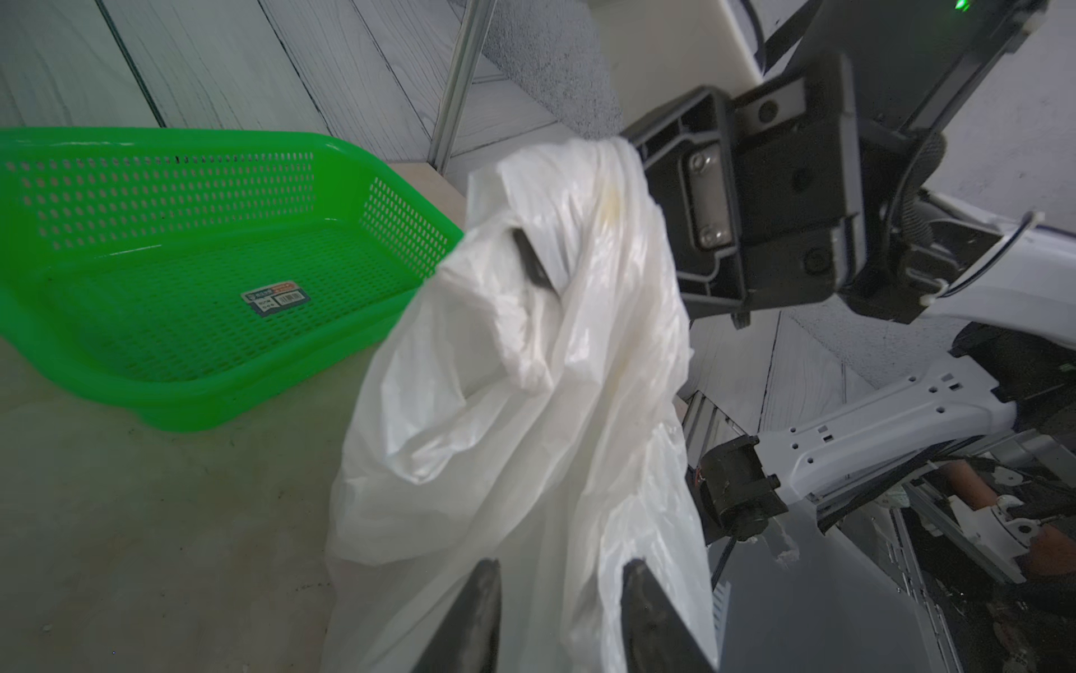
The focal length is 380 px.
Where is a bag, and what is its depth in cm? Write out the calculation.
Location: (513, 445)
Edge pixels: (355, 406), (672, 404)
Size in pixels = sqrt((672 - 355)^2 + (406 - 404)^2) = 317 px
True size: about 8.4 cm
Distance from the camera = focal length * true size / size in pixels = 380 * 8.4 / 317 = 10.1 cm
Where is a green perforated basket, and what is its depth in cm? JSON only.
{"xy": [207, 260], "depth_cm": 39.0}
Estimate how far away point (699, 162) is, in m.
0.115
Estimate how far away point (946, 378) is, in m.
0.337
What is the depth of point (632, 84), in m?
0.143
